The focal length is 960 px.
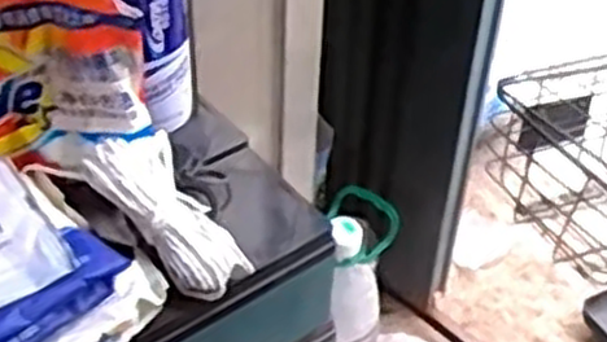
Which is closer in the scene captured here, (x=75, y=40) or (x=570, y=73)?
(x=75, y=40)

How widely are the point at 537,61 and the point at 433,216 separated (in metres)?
0.423

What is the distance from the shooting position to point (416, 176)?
1076mm

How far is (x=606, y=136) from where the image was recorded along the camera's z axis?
4.825 feet

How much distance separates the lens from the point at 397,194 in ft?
3.588

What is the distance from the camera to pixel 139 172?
0.568m

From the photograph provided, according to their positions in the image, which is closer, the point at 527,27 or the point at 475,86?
the point at 475,86

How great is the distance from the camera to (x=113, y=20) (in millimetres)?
553

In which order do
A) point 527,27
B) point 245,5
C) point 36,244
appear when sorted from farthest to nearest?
point 527,27
point 245,5
point 36,244

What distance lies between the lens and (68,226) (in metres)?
0.552

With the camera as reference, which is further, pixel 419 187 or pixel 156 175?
pixel 419 187

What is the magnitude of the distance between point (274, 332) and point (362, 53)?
50.6cm

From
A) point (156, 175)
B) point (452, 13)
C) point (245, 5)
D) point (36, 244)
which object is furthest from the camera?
point (452, 13)

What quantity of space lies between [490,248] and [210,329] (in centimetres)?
77.2

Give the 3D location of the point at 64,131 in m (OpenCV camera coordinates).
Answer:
(-0.147, -0.024, 0.604)

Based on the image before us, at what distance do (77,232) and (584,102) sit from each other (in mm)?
1064

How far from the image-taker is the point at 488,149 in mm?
1429

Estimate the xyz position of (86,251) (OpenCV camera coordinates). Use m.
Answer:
(-0.118, 0.044, 0.534)

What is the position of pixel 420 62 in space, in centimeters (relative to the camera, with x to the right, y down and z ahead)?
(12.4, -11.5, 101.5)

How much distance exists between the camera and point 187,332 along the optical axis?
0.575 metres

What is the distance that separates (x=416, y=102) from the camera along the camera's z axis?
103.5 cm

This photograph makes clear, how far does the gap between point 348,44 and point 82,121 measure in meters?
0.550

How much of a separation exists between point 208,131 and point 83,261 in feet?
0.611
